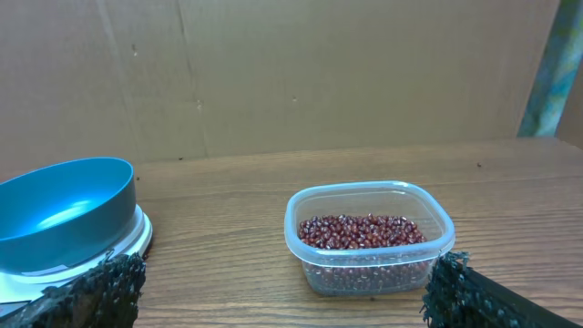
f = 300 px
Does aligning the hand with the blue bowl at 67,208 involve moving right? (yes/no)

no

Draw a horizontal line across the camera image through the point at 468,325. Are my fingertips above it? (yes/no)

yes

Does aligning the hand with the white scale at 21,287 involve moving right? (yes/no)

no

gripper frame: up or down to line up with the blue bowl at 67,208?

down

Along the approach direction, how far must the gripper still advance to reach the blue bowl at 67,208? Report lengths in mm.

258

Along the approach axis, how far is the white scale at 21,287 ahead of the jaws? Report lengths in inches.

5.9

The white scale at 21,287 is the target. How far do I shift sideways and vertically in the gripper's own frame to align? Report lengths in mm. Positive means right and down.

[-280, 175]

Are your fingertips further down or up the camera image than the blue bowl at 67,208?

down

